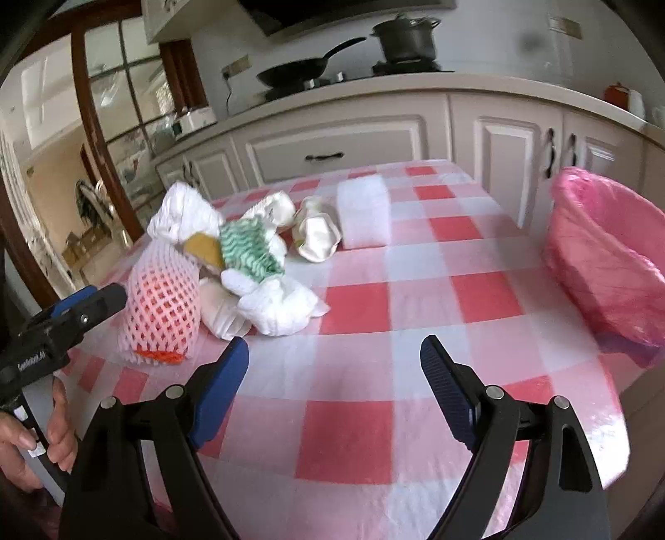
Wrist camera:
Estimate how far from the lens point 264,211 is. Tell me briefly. Along the camera's viewing axis, point 264,211 is 30.2 cm out.
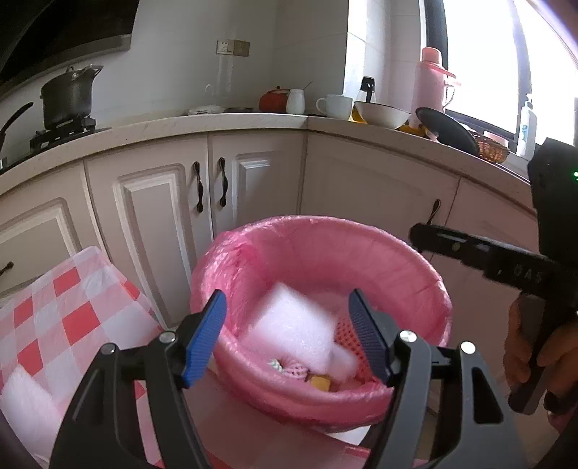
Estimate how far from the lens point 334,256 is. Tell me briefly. Along the camera's viewing axis, point 334,256 is 30.9 cm out.
